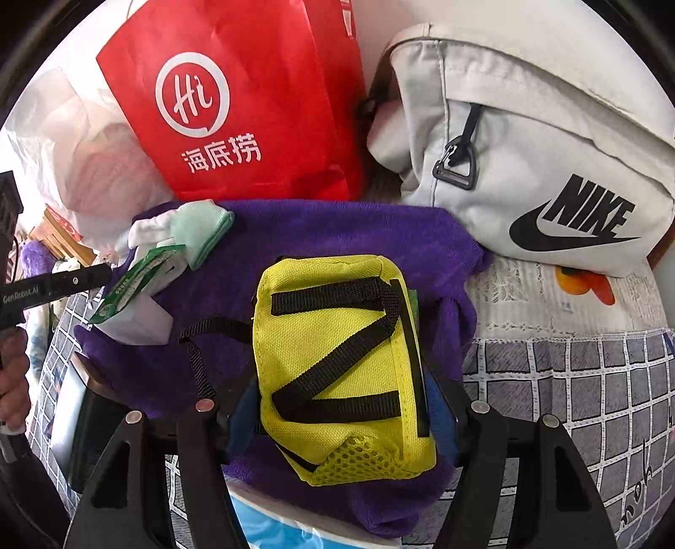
Question: Between the yellow pouch near 338,363 and the point at 349,192, how far is it? Roughly is fine. Spell it out.
Answer: sixteen centimetres

Question: How much more distant than the point at 314,350 is the point at 144,189? Roughly is fine. Spell it out.
Answer: fourteen centimetres

Question: Does the point at 226,84 lie beyond 26 centimetres of the camera? Yes or no?
Answer: no

